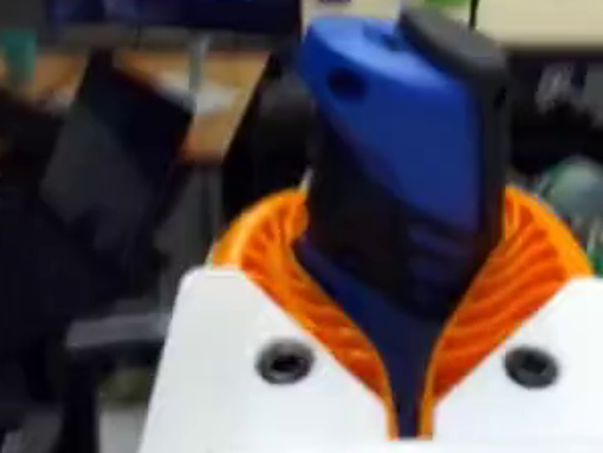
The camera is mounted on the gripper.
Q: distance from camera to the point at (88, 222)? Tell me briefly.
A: Seen from the camera, the point at (88, 222) lies at a depth of 3.1 feet.
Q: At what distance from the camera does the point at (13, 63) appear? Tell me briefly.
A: The point at (13, 63) sits 5.8 feet from the camera.
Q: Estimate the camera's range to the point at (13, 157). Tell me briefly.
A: The estimated depth of the point at (13, 157) from the camera is 4.8 feet.
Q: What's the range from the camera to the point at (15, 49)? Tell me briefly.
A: Looking through the camera, the point at (15, 49) is about 5.8 feet away.
